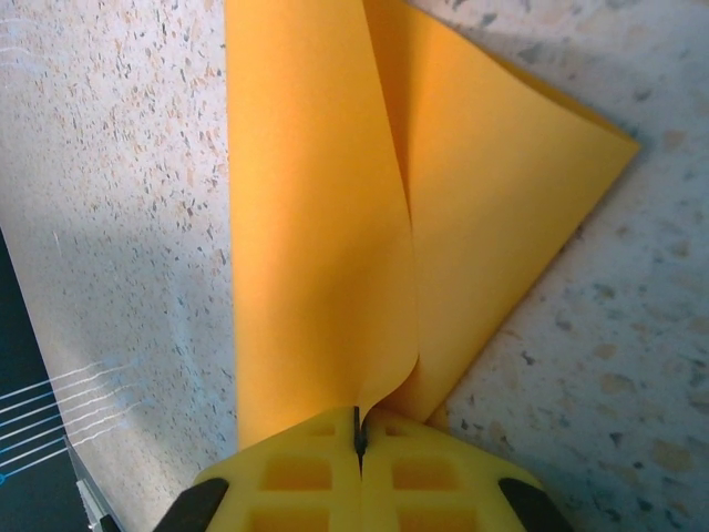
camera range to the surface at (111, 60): 5.8 inches
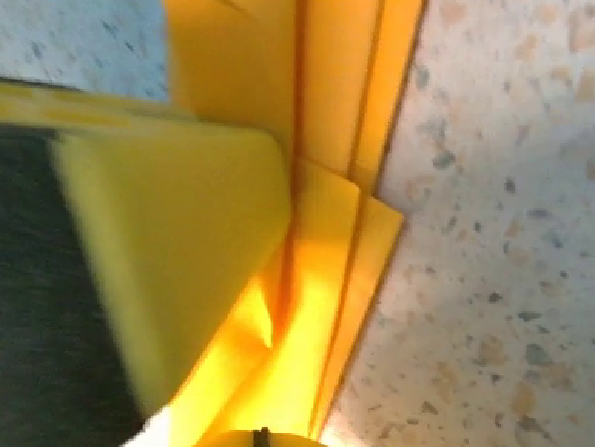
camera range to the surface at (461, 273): 3.3 inches
